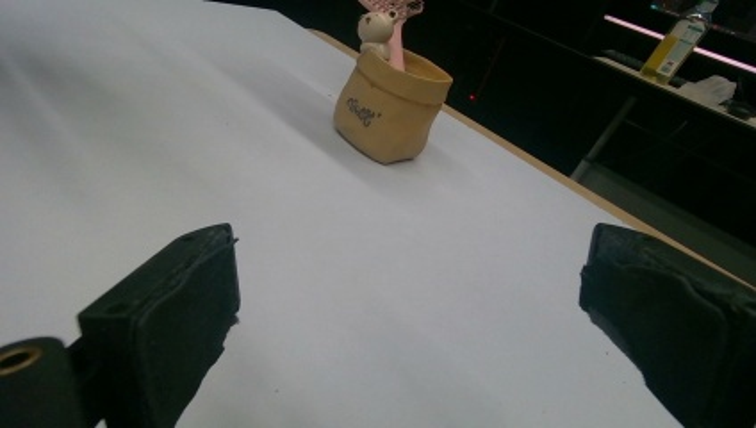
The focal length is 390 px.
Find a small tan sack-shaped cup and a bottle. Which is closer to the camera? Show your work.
Small tan sack-shaped cup: at (389, 102), depth: about 29.4 cm
Bottle: at (671, 54), depth: about 106.4 cm
Comparison: 29.4 < 106.4
Closer to the camera: small tan sack-shaped cup
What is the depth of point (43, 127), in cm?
22.5
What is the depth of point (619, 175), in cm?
153.0
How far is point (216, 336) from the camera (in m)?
0.08
